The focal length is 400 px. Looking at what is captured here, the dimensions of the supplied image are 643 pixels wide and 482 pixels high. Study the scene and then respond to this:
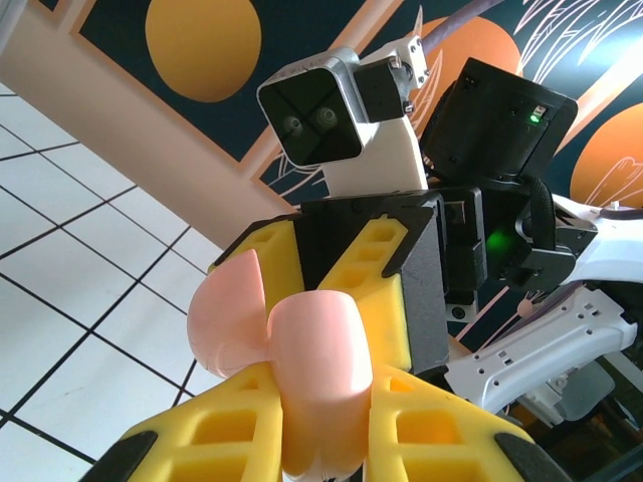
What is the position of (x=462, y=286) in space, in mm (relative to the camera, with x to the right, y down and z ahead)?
(61, 19, 170)

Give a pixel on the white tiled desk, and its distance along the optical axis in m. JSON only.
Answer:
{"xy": [70, 302], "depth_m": 0.367}

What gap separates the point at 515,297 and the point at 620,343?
0.360 m

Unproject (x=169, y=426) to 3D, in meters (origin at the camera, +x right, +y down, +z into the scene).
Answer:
(-0.025, 0.030, 0.065)

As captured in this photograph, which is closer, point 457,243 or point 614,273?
point 457,243

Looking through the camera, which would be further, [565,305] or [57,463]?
[565,305]

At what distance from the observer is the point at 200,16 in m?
0.594

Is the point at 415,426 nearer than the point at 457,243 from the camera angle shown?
Yes

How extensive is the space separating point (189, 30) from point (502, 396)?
650 mm

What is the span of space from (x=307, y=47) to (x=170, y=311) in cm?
43.7

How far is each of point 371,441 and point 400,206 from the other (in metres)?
0.107

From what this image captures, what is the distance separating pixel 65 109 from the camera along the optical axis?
64.2 centimetres

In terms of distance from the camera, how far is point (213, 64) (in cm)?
61.8

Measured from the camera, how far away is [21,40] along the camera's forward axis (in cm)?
60.8

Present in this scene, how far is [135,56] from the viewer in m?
0.616

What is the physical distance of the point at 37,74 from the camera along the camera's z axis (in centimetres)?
62.4

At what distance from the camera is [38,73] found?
62.4cm

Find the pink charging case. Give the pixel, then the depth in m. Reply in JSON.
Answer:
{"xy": [313, 377], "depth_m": 0.073}

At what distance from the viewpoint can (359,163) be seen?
0.182m
